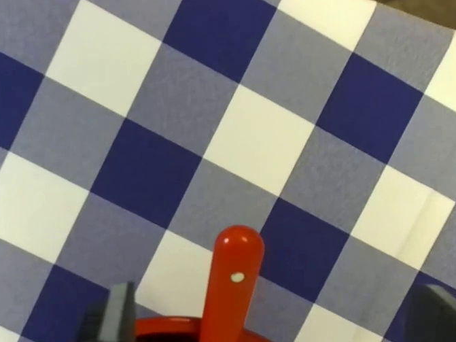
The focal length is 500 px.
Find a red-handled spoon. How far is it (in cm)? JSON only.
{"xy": [239, 248], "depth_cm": 17.9}
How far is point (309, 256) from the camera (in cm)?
26.5
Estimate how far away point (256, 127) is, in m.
0.254
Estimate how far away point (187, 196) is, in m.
0.256
